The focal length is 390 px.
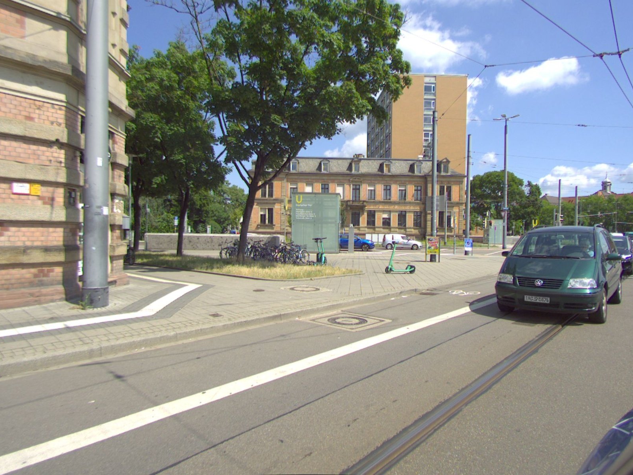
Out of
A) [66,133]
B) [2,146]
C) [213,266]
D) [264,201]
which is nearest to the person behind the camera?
[2,146]

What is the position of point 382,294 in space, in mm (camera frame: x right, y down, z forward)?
(1578, 1313, 9451)

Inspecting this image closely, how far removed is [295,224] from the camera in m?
27.9

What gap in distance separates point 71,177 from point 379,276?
940 centimetres

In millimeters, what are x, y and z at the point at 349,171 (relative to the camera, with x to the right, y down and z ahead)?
(5422, -10442, 64836)

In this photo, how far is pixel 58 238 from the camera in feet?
22.6

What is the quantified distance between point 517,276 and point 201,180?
14.5m

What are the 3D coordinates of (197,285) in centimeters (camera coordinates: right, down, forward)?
(-288, 112, 946)

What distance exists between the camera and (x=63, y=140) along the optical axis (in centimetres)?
683

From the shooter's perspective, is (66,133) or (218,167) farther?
(218,167)

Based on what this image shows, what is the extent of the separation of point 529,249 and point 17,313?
33.2 ft

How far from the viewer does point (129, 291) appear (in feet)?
26.2

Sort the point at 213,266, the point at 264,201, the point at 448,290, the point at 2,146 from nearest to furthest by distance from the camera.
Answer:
the point at 2,146
the point at 448,290
the point at 213,266
the point at 264,201

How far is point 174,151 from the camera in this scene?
1941 centimetres

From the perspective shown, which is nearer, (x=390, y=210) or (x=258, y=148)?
(x=258, y=148)

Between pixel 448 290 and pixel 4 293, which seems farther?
pixel 448 290

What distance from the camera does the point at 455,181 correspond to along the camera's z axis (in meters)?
64.9

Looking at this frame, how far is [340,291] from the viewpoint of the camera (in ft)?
31.6

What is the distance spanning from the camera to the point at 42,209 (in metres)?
6.63

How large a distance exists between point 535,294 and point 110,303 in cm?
748

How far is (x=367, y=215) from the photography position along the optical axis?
71.7 meters

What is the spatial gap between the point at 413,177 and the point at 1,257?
2505 inches

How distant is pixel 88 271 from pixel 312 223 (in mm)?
21588
